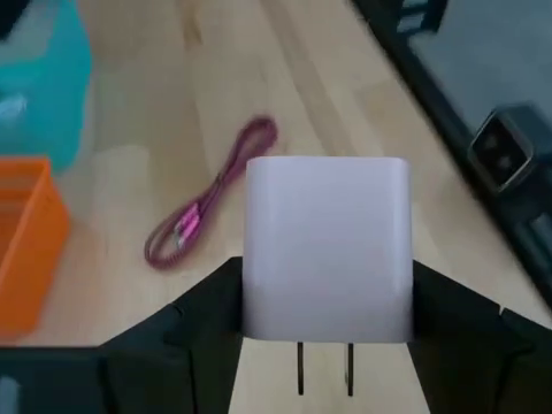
Query: Next, the distance between the spot at pixel 142,242 and the spot at pixel 110,208. Use inches.
Result: 1.7 inches
Query: What distance separates the spot at pixel 110,208 from the camera, in inches?
Result: 11.3 inches
Query: Tell me the distance between the camera and the spot at pixel 321,135. Use inches.
Result: 12.4 inches
Query: What's the straight distance from the spot at pixel 38,224 over to the spot at pixel 198,362, in inches?
Result: 8.6 inches
